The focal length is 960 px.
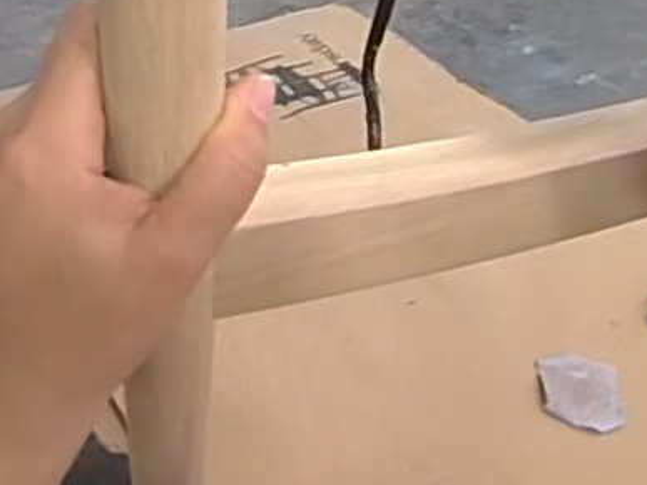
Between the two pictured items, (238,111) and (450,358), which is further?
(450,358)

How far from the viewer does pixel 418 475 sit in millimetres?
1195

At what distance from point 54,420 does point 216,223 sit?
0.278 feet

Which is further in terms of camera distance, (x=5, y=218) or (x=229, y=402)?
(x=229, y=402)

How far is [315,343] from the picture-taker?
135.6 cm

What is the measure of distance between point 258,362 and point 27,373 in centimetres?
101.3

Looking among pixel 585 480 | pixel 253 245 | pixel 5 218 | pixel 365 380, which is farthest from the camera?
pixel 365 380

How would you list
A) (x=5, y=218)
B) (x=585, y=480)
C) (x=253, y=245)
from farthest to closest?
(x=585, y=480), (x=253, y=245), (x=5, y=218)

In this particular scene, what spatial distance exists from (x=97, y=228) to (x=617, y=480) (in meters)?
1.050

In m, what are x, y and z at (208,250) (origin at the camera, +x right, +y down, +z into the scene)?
(-0.035, 0.002, 0.293)

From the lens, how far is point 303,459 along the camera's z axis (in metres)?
1.186

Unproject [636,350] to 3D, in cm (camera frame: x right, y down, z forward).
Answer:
(44.2, 15.3, 139.0)

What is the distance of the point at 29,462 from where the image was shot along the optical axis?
31.0 cm

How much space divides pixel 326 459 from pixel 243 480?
116 millimetres

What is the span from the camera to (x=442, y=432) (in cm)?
125.3

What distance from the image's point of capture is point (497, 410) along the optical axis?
4.235ft

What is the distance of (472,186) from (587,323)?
3.687 ft

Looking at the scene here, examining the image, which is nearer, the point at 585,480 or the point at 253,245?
the point at 253,245

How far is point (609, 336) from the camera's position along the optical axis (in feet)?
4.648

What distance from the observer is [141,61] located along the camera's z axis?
263mm

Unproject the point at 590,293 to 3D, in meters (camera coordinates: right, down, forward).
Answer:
(0.410, 0.078, 1.502)

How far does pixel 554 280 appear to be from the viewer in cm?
153.6

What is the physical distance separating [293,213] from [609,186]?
16.0 centimetres
